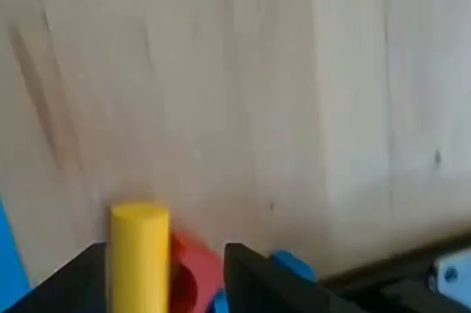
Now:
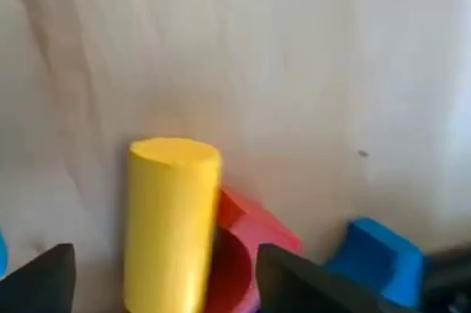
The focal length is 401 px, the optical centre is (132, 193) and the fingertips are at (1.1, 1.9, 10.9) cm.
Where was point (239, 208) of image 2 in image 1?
[186, 247]
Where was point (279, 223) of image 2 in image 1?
[215, 255]
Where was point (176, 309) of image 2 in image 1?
out of view
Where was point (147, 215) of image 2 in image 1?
[124, 254]
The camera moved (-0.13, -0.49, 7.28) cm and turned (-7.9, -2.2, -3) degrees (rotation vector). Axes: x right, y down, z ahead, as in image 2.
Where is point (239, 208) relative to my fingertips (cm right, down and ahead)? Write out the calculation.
In image 1: (186, 247)
Lens distortion: small
With the camera's turn undone = (186, 247) rotated by (7.9, 2.2, 3) degrees = (200, 195)
Disparity in x = 200 − 239 = -39 px
Pixels from centre = 200 − 132 = 68 px
Depth = (focal length × move right − pixels from centre × move ahead) / disparity = (401 × (-0.13) − 68 × 7.28) / (-39) = (-52.13 − 495.04) / (-39) = -547.17 / (-39) = 14.0 cm
Right of the camera = (x − centre x) × depth / focal length = (239 − 132) × 14.0 / 401 = 3.7 cm
Down from the camera = (y − centre y) × depth / focal length = (208 − 193) × 14.0 / 401 = 0.5 cm
From the fingertips = (right, down, depth) − fingertips = (3.7, 0.5, 14.0) − (1.1, 1.9, 10.9) = (2.6, -1.4, 3.1) cm
Between the fingers? no
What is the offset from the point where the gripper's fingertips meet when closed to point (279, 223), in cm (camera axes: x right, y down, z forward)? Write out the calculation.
In image 1: (215, 255)
Lens distortion: small
With the camera's turn undone = (215, 255) rotated by (7.9, 2.2, 3) degrees = (228, 204)
Disparity in x = 228 − 279 = -51 px
Pixels from centre = 228 − 132 = 96 px
Depth = (focal length × move right − pixels from centre × move ahead) / disparity = (401 × (-0.13) − 96 × 7.28) / (-51) = (-52.13 − 698.88) / (-51) = -751.01 / (-51) = 14.7 cm
Right of the camera = (x − centre x) × depth / focal length = (279 − 132) × 14.7 / 401 = 5.4 cm
Down from the camera = (y − centre y) × depth / focal length = (223 − 193) × 14.7 / 401 = 1.1 cm
From the fingertips = (right, down, depth) − fingertips = (5.4, 1.1, 14.7) − (1.1, 1.9, 10.9) = (4.3, -0.8, 3.8) cm
Between the fingers? no
